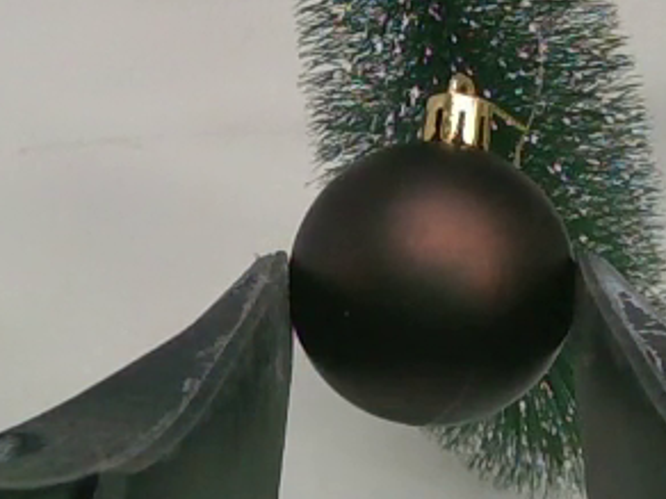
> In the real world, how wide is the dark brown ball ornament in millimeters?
45 mm or so.
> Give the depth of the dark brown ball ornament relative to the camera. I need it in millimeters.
132 mm from the camera.
